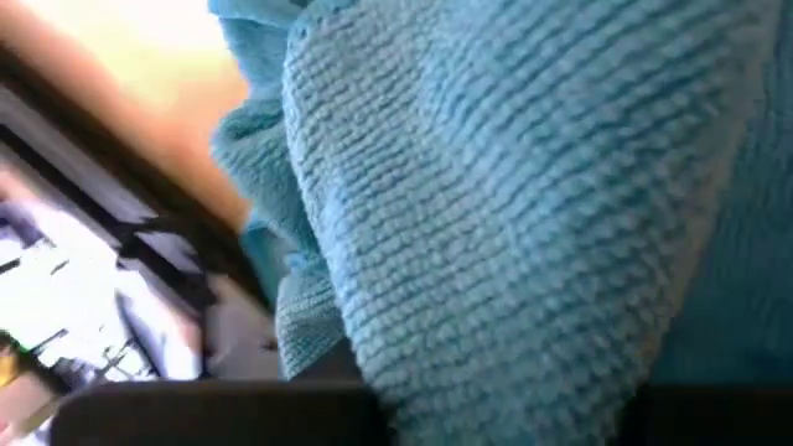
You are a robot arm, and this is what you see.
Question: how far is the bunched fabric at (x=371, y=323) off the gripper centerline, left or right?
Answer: About 0.014 meters left, I think.

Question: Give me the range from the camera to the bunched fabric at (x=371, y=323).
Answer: That's 0.063 meters.

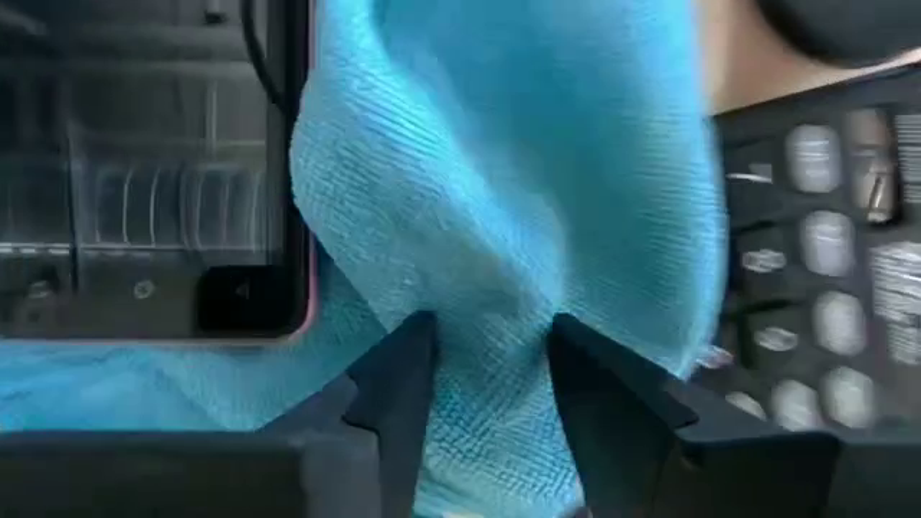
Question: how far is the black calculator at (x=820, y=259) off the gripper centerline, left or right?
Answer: About 0.082 meters right, I think.

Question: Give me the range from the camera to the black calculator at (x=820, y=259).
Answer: That's 0.119 meters.

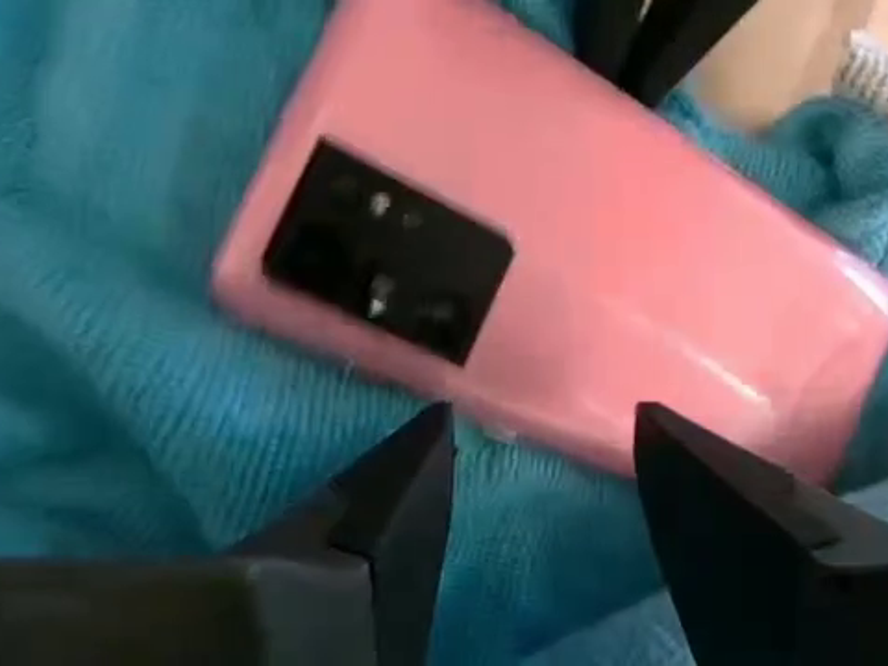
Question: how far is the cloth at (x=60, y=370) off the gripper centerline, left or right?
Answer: About 0.083 meters left, I think.

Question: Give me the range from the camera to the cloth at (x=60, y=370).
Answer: That's 0.097 meters.

